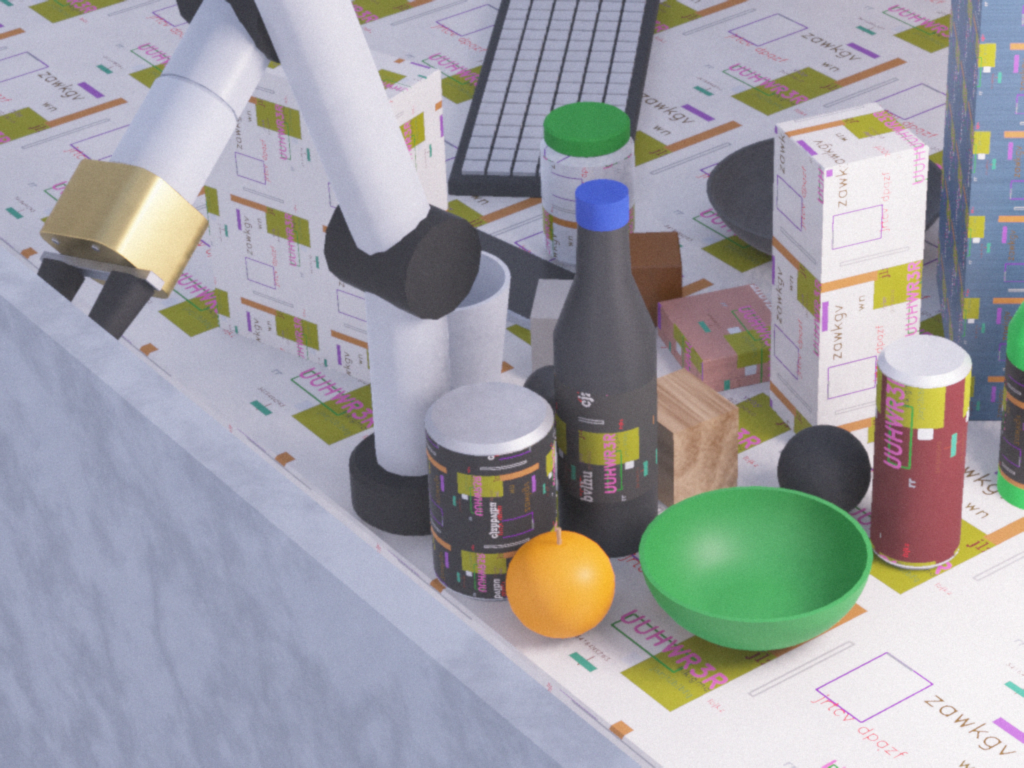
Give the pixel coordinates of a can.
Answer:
(919, 451)

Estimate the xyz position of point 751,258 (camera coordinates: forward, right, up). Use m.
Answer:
(1.945, 0.168, 0.088)

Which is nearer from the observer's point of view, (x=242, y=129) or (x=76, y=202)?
(x=76, y=202)

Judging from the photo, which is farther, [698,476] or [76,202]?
[698,476]

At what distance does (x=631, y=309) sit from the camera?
61.91 inches

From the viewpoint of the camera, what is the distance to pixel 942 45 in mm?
2226

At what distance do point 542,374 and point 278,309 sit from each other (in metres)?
0.202

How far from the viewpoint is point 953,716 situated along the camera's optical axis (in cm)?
151.1

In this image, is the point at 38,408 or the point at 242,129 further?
the point at 242,129

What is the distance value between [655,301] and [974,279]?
24.4 cm

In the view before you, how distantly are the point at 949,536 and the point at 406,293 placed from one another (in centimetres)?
34.8

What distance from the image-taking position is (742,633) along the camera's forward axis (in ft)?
4.997

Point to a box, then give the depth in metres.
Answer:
(720, 335), 1.807 metres

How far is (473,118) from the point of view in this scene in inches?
83.19

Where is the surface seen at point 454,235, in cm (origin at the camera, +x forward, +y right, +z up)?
(158.6, -3.3, 8.5)

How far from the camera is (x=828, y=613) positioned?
1.526m

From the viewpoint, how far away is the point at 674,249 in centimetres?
186.1

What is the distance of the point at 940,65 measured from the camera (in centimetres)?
219.5

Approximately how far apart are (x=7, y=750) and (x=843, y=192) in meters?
0.595
